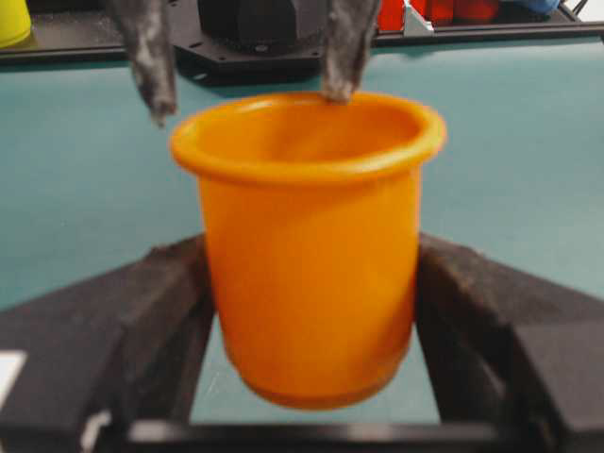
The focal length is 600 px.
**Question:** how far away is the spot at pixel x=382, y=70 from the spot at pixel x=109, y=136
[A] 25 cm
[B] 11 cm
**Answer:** [A]

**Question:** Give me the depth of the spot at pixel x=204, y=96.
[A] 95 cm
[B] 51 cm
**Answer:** [B]

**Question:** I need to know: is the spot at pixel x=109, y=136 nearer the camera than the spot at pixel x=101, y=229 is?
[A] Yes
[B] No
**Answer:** [B]

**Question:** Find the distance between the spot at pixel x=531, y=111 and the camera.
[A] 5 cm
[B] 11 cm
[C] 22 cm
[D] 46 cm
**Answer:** [D]

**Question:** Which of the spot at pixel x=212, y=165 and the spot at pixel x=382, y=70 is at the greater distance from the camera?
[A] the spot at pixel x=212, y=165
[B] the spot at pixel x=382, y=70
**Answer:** [B]

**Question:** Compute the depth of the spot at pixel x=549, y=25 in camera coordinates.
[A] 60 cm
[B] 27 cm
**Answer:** [A]

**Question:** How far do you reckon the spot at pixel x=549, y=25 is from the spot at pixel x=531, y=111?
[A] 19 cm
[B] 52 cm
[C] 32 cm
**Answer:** [A]

